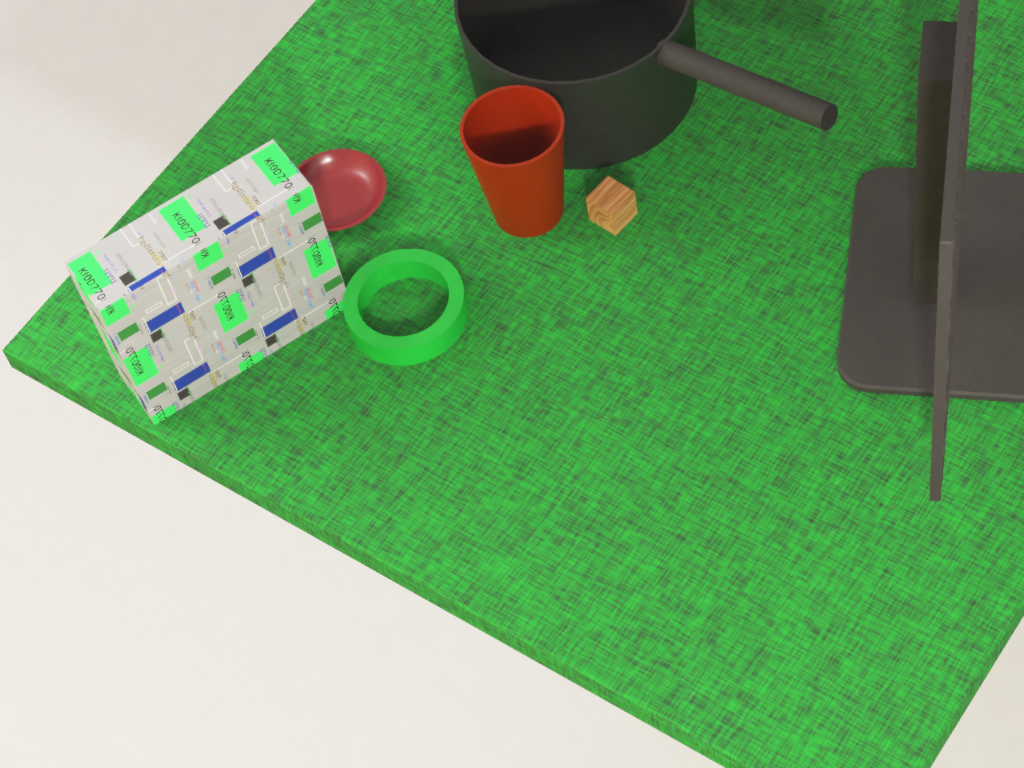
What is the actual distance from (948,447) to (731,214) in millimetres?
285

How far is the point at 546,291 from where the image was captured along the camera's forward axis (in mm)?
1881

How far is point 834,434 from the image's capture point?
1.770 m

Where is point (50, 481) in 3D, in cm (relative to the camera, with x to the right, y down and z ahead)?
(-56.2, 11.9, 278.5)

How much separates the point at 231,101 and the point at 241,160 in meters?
0.267

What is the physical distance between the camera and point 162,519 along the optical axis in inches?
107.62

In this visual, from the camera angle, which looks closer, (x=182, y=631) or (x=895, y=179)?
(x=895, y=179)

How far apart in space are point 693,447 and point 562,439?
0.104m

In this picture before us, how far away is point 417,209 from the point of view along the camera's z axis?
194.6cm

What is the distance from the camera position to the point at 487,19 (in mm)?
2001

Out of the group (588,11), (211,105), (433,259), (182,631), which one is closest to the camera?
(433,259)

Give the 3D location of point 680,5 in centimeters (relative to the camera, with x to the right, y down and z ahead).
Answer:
(14.5, -32.7, 197.2)

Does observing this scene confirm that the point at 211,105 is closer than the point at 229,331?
No

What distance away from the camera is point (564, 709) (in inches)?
99.51

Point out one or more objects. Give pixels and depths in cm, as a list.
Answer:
- bowl [345, 186]: 196.5 cm
- cup [515, 139]: 190.4 cm

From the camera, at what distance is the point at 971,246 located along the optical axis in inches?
72.36

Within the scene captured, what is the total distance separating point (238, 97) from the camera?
6.703 ft

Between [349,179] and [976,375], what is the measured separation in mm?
564
